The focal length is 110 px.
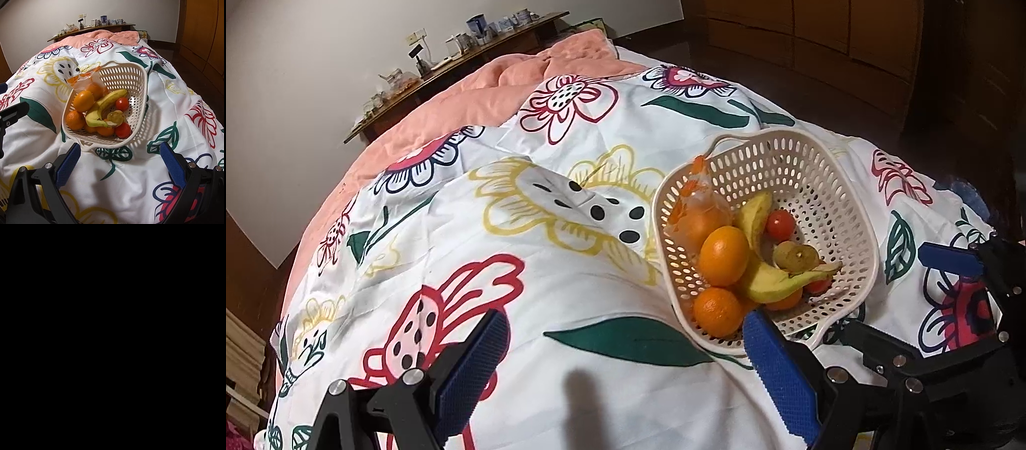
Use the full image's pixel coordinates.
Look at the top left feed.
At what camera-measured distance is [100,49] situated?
0.418 meters

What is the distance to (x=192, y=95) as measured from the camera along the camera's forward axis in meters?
0.278

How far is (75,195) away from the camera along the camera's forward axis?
0.102 metres

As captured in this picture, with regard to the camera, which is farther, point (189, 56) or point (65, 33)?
point (65, 33)

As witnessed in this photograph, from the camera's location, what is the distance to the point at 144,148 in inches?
5.88

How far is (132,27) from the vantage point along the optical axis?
211.5 cm

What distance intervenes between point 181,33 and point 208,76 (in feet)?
6.237

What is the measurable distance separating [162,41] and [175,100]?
10.806 ft

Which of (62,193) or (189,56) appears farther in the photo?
(189,56)

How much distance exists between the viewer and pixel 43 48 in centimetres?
219.6

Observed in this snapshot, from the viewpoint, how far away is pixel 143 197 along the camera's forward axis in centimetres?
11.9

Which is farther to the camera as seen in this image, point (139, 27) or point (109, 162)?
point (139, 27)

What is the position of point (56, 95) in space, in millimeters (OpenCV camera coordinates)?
(-128, -38, 221)

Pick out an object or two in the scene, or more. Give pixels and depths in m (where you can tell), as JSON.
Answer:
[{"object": "salmon blanket", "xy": [107, 35], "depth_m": 0.802}, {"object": "wooden shelf", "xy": [93, 27], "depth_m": 1.715}, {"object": "banana", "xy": [107, 105], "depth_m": 0.228}, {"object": "white quilt", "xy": [135, 172], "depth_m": 0.146}, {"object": "cream perforated basket", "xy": [136, 81], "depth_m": 0.217}, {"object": "clear plastic bag", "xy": [90, 83]}]

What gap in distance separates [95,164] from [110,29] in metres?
2.530

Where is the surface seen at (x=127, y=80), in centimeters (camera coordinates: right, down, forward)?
(3.4, -7.1, 22.9)

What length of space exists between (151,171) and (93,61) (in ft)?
1.341

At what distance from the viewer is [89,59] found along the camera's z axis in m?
0.406
